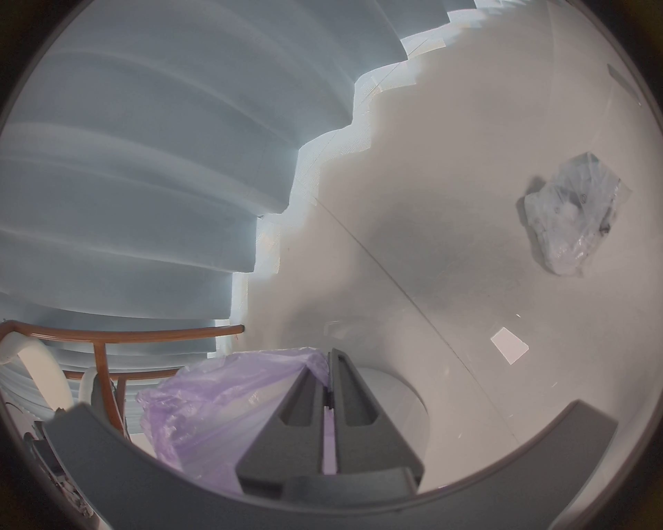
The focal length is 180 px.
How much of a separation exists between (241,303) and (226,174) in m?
0.38

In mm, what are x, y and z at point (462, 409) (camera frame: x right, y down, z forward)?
(164, 177, 149)

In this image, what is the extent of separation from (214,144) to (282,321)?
1.176 feet

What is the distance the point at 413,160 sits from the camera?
0.23 metres

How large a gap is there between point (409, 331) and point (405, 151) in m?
0.27

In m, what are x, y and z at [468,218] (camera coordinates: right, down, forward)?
(0.171, -0.058, 0.182)

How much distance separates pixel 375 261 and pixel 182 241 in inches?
14.11

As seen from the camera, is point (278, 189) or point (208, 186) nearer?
point (208, 186)

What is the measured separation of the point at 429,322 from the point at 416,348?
0.122 ft

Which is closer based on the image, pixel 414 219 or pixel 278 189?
pixel 414 219

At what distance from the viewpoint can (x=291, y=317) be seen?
13.96 inches

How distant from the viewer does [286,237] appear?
40.2 centimetres

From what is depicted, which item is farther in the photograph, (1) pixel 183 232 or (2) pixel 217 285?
(2) pixel 217 285

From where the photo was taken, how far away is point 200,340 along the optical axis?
0.51 meters

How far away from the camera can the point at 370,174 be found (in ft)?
0.93

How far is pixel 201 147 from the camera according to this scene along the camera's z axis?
203mm

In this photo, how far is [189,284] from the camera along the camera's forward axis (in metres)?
0.41

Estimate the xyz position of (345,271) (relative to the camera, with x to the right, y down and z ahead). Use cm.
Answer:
(2.4, 0.9, 28.9)

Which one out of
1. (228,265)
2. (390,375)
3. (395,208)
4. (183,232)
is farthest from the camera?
(228,265)

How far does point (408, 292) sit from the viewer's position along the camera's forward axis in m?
0.22

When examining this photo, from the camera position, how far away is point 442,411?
164 millimetres

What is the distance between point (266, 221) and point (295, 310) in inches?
10.56

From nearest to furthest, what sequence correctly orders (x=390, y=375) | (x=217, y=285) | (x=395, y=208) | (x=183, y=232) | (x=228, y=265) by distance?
(x=390, y=375) < (x=395, y=208) < (x=183, y=232) < (x=228, y=265) < (x=217, y=285)
